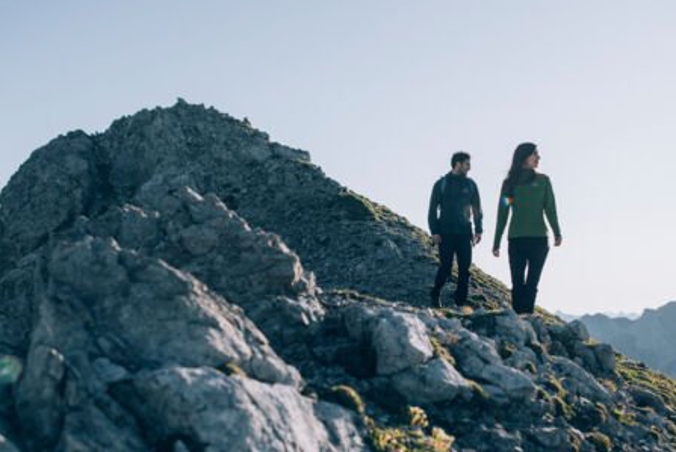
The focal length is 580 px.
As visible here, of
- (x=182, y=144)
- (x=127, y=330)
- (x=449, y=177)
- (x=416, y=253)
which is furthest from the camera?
(x=182, y=144)

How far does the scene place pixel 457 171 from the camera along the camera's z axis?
20.4 m

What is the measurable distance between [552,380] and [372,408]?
701 centimetres

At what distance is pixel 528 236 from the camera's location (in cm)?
2042

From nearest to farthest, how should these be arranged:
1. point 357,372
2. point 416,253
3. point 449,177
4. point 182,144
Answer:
1. point 357,372
2. point 449,177
3. point 416,253
4. point 182,144

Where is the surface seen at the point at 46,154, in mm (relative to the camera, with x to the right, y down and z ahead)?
(-20480, -4898, 42040)

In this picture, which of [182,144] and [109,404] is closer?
[109,404]

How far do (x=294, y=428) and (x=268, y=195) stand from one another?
31.5 meters

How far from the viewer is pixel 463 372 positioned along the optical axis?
16144 mm

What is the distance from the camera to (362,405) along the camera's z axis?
517 inches

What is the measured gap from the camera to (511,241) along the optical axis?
20.8 metres

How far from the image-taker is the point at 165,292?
12941mm

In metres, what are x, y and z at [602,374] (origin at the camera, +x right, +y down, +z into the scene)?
(10.37, 5.81, 22.04)

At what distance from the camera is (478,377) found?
16.1m

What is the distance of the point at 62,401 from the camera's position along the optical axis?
10258mm

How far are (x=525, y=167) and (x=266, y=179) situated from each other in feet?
81.8

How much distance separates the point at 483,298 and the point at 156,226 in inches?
747

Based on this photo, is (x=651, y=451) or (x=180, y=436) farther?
(x=651, y=451)

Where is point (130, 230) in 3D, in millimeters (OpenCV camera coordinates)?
(-6677, 182, 19034)

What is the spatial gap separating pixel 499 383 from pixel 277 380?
6808mm

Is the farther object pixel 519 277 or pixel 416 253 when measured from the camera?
pixel 416 253

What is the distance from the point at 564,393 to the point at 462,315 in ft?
15.8

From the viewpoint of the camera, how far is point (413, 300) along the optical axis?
28.3m
